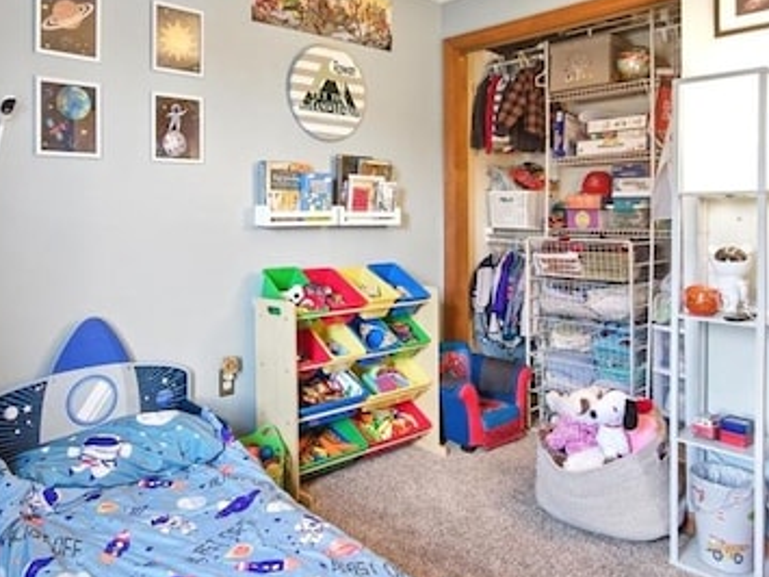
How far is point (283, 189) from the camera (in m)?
2.96
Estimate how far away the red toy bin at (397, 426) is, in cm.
314.3
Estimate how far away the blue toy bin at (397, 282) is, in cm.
333.5
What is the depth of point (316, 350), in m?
2.91
